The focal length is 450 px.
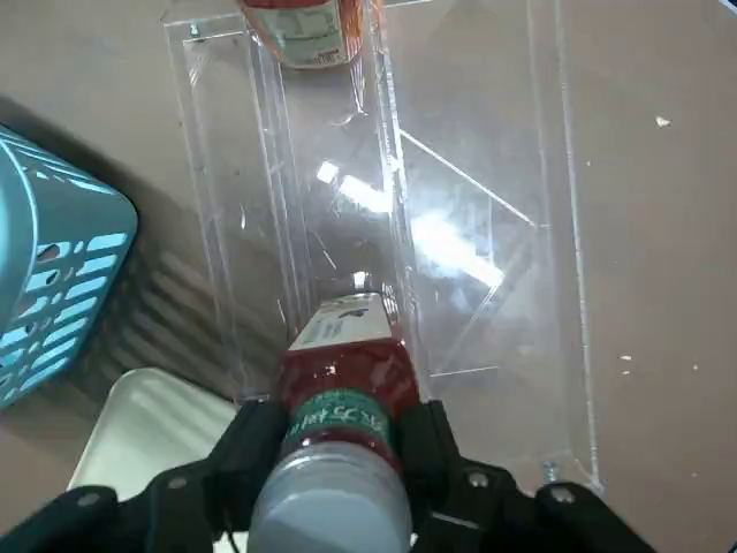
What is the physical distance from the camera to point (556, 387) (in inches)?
15.10

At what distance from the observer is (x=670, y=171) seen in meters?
0.360

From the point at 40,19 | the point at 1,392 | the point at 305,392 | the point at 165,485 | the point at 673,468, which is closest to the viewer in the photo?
the point at 165,485

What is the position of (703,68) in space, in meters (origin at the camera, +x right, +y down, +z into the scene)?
(0.262, -0.169, 0.350)

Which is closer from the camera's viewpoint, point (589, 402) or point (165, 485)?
point (165, 485)

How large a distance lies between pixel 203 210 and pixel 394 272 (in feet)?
0.545

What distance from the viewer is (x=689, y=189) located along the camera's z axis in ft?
1.186

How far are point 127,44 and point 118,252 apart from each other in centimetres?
16.7

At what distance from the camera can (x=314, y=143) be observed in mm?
358

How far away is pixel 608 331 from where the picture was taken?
377mm

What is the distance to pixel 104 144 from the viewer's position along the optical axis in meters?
0.361

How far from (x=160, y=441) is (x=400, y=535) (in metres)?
0.358

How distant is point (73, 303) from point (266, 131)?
19.3 cm

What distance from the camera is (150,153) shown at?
36.2 centimetres

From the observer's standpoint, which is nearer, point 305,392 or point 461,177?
point 305,392

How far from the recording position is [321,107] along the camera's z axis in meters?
0.355

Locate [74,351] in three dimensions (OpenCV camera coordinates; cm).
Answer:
(-25.0, 5.9, 37.1)

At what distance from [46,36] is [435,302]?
1.239ft

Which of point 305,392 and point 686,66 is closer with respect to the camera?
point 305,392

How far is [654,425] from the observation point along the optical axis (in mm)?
387

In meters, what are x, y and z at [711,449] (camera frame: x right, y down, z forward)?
(0.299, 0.149, 0.390)

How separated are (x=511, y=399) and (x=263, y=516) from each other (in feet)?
1.064

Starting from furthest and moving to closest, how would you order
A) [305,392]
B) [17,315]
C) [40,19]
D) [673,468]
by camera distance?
[673,468], [40,19], [17,315], [305,392]
